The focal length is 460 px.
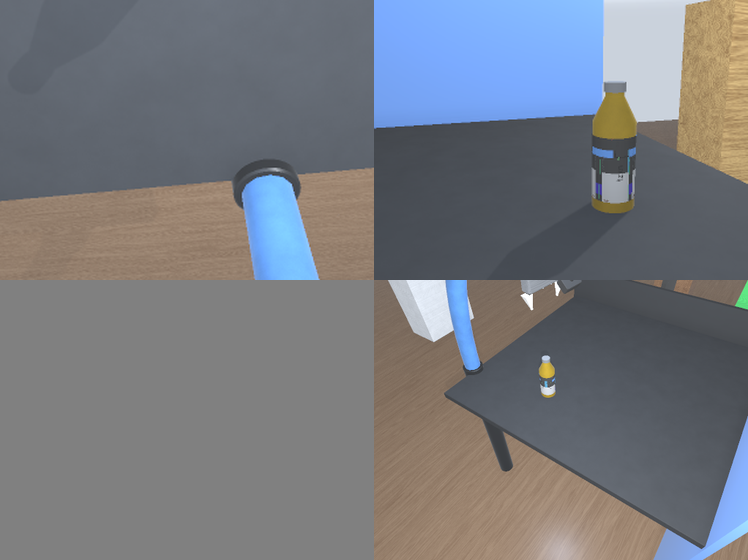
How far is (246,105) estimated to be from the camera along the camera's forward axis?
55.6 cm

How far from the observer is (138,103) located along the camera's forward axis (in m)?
0.550

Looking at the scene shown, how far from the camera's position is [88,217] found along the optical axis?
6.483 feet

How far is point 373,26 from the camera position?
497 millimetres

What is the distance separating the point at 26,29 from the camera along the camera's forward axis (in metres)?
0.485

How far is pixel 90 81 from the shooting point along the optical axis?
0.528 meters

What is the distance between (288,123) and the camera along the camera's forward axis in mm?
576

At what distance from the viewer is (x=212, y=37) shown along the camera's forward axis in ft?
1.637

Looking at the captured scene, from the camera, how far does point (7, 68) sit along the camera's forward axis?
0.514 metres
